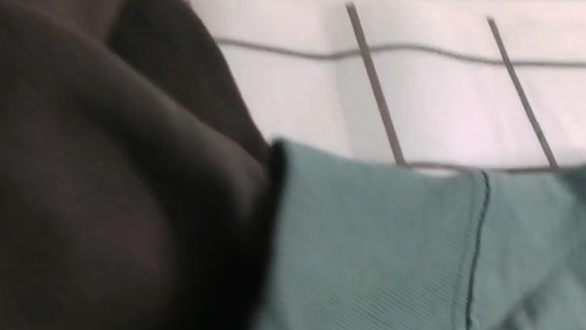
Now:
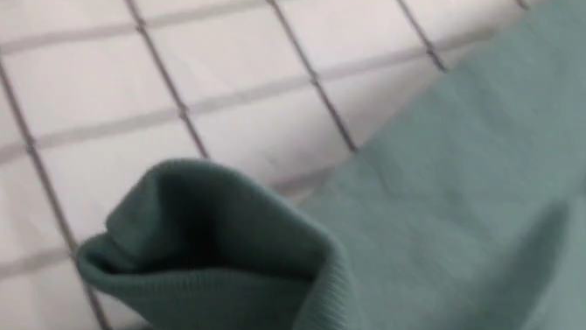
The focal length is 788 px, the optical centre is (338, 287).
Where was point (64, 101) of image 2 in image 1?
[431, 120]
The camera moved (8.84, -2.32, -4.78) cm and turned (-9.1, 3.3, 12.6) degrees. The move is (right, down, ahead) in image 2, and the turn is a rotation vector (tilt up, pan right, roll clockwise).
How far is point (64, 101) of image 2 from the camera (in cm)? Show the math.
Same point in image 1: (431, 120)
Lens distortion: small
With the camera's turn undone = (431, 120) rotated by (9.1, -3.3, -12.6) degrees = (334, -27)
Disparity in x = 334 - 64 = 270 px
Pixels from centre = 334 - 338 = -4 px
Depth = (focal length * move right - pixels from centre * move ahead) / disparity = (788 * 8.84 - (-4) * (-4.78)) / 270 = (6965.92 - 19.12) / 270 = 6946.8 / 270 = 25.7 cm
